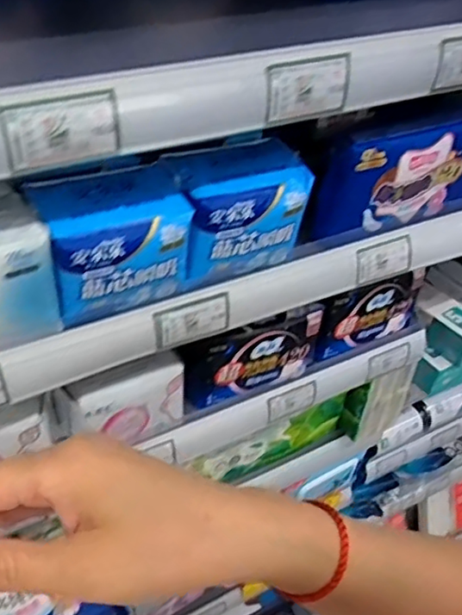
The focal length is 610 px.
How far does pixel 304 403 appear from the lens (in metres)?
0.69

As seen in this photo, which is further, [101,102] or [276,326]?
[276,326]

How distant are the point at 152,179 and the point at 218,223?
56mm

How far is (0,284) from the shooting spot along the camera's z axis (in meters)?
0.38

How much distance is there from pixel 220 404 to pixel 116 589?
423mm

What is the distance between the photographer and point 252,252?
0.49 m

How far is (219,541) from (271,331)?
0.39 metres

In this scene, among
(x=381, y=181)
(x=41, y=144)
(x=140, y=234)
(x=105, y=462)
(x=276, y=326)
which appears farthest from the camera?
(x=276, y=326)

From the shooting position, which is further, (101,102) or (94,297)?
(94,297)

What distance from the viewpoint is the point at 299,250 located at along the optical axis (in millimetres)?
531

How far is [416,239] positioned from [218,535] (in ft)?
1.50

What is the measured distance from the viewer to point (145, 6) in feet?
1.64

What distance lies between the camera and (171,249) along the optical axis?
433 millimetres

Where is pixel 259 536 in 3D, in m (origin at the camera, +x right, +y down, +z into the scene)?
(0.011, 0.090, 0.230)

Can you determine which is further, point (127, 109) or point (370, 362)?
point (370, 362)

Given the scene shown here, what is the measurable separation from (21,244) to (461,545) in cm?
30.4

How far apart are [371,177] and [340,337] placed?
227 mm

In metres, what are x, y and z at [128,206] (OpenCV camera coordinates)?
(-0.070, -0.067, 0.415)

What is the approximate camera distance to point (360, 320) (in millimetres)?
700

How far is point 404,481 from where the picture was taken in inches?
46.14

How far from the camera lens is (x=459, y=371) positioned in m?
0.82

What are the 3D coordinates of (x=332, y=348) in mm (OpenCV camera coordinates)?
(114, 49, 698)

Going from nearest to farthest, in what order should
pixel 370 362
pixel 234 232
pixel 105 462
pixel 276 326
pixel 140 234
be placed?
pixel 105 462
pixel 140 234
pixel 234 232
pixel 276 326
pixel 370 362
